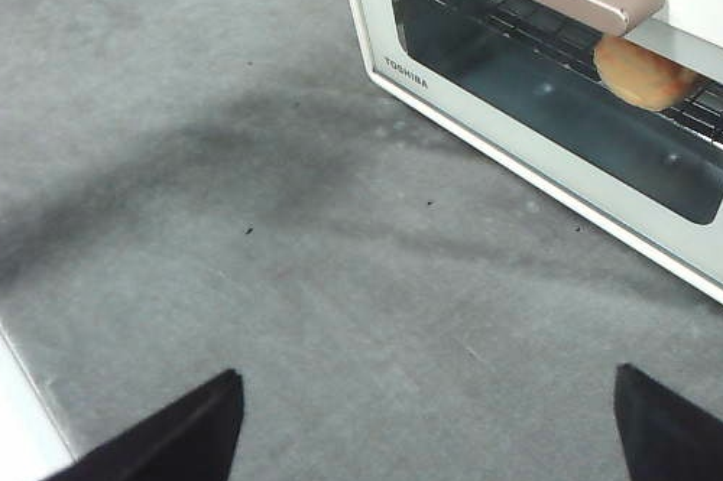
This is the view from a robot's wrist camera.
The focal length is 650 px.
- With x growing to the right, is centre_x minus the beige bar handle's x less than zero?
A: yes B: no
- A
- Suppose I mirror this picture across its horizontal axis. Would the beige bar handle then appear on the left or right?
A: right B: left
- A
